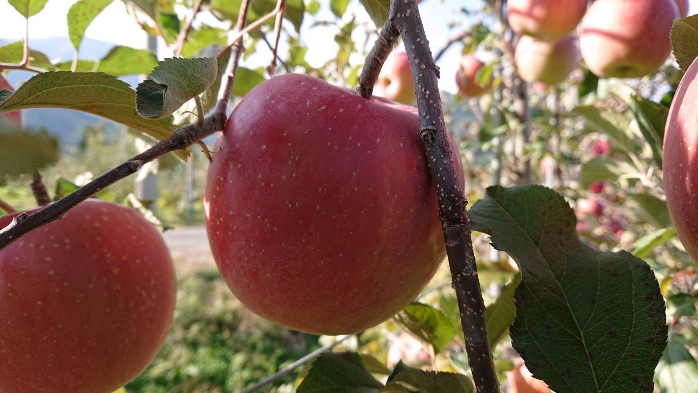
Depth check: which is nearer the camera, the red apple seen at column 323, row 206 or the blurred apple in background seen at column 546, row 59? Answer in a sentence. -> Between the red apple seen at column 323, row 206 and the blurred apple in background seen at column 546, row 59, the one that comes first in depth is the red apple.
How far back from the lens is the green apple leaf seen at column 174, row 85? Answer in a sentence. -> The distance between the lens and the green apple leaf seen at column 174, row 85 is 19.5 cm.
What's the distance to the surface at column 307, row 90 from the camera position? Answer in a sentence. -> The camera sees the surface at column 307, row 90 at a depth of 23.8 cm.
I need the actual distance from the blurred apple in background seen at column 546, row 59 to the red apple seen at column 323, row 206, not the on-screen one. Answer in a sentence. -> distance from the blurred apple in background seen at column 546, row 59 to the red apple seen at column 323, row 206 is roughly 48.2 cm
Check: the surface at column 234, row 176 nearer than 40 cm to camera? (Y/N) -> Y
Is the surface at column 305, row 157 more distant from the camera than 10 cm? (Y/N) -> Y
